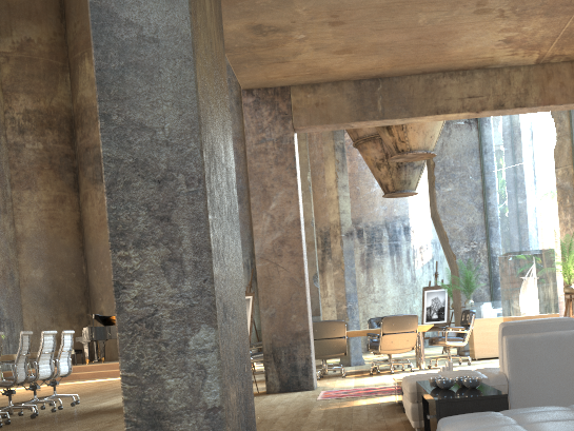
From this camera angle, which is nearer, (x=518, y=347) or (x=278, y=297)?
(x=518, y=347)

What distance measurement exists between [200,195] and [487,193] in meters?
23.3

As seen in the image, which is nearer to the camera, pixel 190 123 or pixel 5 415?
pixel 190 123

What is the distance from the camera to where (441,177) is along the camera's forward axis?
59.7ft

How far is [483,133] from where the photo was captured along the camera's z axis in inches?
1096

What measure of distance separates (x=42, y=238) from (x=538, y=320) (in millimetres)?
21872

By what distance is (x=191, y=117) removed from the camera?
4.15 meters

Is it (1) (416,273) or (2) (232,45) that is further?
(1) (416,273)

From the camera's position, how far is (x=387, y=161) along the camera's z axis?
2080 centimetres

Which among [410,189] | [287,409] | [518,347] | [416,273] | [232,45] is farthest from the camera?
[416,273]

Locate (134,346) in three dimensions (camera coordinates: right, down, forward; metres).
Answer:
(-0.67, 0.57, 4.05)

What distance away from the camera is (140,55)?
13.8 ft

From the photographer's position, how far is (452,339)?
47.0ft

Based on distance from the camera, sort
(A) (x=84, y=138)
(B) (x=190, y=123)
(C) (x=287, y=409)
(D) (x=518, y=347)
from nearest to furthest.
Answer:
(B) (x=190, y=123)
(D) (x=518, y=347)
(C) (x=287, y=409)
(A) (x=84, y=138)

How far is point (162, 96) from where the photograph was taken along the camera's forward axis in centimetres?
417

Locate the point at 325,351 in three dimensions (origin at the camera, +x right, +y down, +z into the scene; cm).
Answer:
(58, 203, 1376)

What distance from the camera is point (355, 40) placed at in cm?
1038

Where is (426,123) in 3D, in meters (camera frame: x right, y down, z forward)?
(2.39, -1.55, 16.16)

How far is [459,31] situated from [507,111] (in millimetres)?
1932

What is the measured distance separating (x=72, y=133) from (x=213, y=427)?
978 inches

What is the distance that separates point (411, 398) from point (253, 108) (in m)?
6.50

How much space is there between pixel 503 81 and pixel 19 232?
696 inches

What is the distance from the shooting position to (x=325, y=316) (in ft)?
82.9
